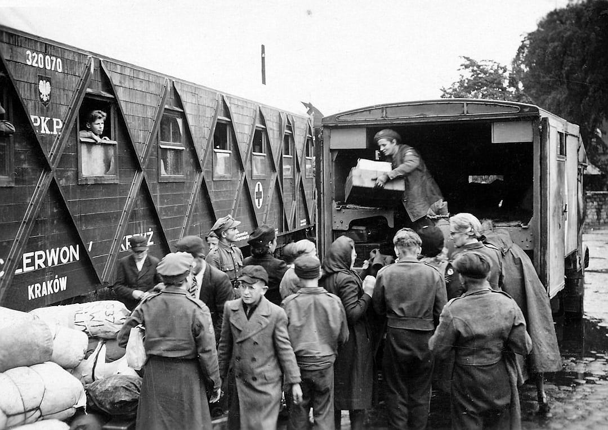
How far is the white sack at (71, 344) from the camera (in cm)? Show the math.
Edges: (73, 328), (65, 368)
Physical size ≈ 28.9 cm
Size in pixels = √((73 - 65)² + (368 - 328)²) = 41 px
Focal length ≈ 590 px
Distance = focal length · physical size / size in pixels = 590 · 28.9 / 41 = 415.9 cm
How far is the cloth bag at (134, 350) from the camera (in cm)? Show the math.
Edges: (133, 327), (137, 371)
Physical size ≈ 27.1 cm
Size in pixels = √((137 - 133)² + (371 - 327)²) = 44 px
Distance = focal length · physical size / size in pixels = 590 · 27.1 / 44 = 363.4 cm
